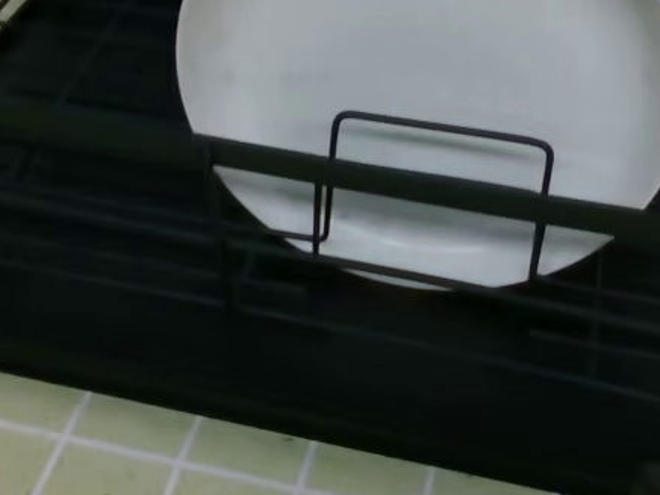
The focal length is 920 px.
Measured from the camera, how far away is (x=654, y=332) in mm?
380

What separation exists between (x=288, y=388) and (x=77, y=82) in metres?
0.228

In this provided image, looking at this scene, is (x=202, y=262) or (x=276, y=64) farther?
(x=202, y=262)

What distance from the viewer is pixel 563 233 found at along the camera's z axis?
14.52 inches

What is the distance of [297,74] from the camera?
1.185 feet

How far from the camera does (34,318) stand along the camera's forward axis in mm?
385

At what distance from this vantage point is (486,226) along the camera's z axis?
384 millimetres

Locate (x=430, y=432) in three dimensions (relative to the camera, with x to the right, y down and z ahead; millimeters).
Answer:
(39, 71, 350)

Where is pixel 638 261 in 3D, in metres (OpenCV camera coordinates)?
(0.136, 0.006, 0.409)

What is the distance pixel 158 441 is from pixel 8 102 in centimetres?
14.0

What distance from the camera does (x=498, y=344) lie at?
379 mm

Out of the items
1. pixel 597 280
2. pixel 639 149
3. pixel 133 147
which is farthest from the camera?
pixel 597 280

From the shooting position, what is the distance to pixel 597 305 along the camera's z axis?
39.0 cm

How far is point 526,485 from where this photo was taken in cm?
34.5

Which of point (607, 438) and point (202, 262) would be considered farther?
point (202, 262)

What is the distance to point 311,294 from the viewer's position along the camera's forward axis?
0.396 meters

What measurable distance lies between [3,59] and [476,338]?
0.306 m

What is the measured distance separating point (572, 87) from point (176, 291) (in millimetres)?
181

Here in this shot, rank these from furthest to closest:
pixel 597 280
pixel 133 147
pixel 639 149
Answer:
1. pixel 597 280
2. pixel 639 149
3. pixel 133 147

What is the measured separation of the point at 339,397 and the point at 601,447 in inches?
3.97

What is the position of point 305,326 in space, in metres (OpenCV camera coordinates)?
(-0.010, 0.033, 0.384)

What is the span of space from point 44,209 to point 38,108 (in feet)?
0.447

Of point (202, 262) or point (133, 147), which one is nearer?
point (133, 147)
